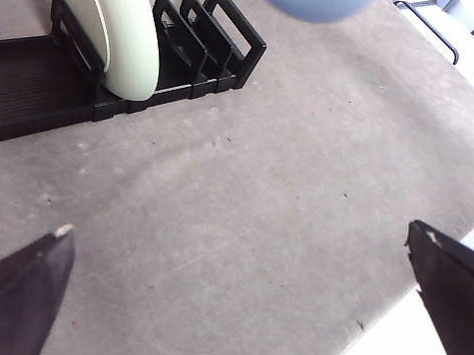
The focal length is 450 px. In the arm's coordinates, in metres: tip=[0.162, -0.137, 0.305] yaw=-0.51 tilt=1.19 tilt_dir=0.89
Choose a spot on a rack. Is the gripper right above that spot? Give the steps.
Rack: pixel (24, 79)
Spot straight below the gripper: below the picture
Gap right in the picture ≈ -0.141 m
Gap up in the picture ≈ 0.313 m
Picture right, in the arm's axes = (cos(yaw), sin(yaw)) = (cos(-0.51), sin(-0.51)) = (0.873, -0.488)
Picture up, in the arm's axes = (-sin(yaw), cos(yaw)) = (0.488, 0.873)
Move = gap right × picture right + gap up × picture up = -0.141 × (0.873, -0.488) + 0.313 × (0.488, 0.873) = (0.030, 0.342) m
Goal = tip + move = (0.162, -0.137) + (0.030, 0.342) = (0.192, 0.205) m
Length of the move = √(0.030² + 0.342²) = 0.343 m
Lined up (within 0.02 m)? 0.343 ≥ 0.02, so no
